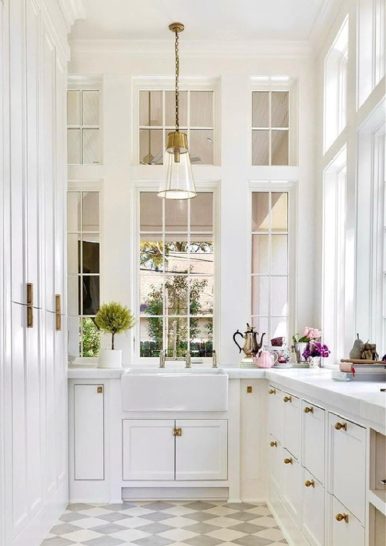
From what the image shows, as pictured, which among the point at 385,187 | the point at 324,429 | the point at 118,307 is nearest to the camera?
the point at 324,429

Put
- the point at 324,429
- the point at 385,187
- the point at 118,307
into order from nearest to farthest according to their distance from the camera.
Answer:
the point at 324,429, the point at 385,187, the point at 118,307

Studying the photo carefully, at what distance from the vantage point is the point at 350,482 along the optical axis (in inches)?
86.7

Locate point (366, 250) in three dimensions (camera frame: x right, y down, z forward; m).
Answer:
(1.01, -0.13, 3.50)

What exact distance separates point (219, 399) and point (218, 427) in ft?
0.71

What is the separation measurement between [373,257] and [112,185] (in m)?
2.14

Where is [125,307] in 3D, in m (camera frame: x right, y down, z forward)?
(-0.51, 0.26, 4.52)

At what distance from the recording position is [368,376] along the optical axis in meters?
2.94

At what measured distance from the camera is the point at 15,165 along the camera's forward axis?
2898 millimetres

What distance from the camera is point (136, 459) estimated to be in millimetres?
4145

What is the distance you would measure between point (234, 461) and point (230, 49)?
10.1ft

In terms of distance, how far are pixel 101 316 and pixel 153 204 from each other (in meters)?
1.03

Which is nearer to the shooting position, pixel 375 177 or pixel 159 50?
pixel 375 177

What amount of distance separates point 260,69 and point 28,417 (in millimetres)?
3176

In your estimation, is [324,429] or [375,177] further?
[375,177]

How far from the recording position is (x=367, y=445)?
6.63 feet

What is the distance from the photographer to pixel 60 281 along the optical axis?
3992 mm

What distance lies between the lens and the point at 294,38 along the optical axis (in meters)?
4.61

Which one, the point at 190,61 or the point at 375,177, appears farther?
the point at 190,61

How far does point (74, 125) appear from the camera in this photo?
481 centimetres

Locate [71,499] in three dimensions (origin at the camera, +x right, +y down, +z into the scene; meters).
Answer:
(-0.83, 1.56, 4.15)

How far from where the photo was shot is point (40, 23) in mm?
3434

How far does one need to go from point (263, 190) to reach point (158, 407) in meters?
1.91
